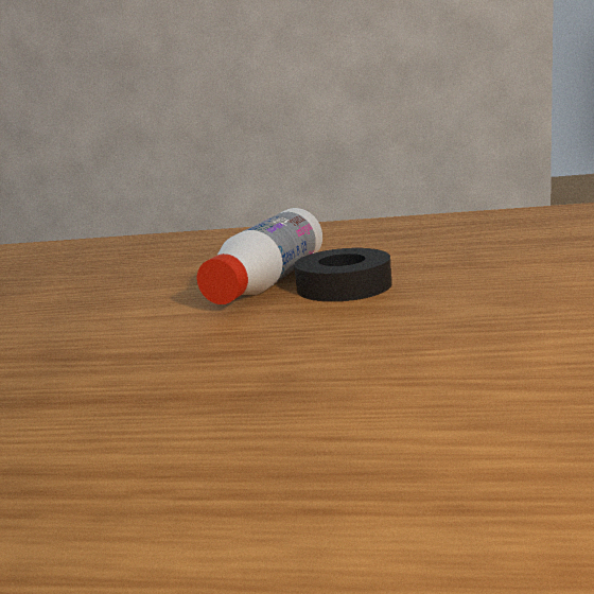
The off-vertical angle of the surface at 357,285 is 0 deg.
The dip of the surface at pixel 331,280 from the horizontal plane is 90 deg.
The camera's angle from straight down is 73 deg.
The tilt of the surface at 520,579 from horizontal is 0 deg.
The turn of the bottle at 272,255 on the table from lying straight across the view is 67 deg.
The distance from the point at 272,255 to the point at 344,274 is 54 millimeters.
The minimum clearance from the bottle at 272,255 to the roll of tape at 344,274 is 6 millimeters.
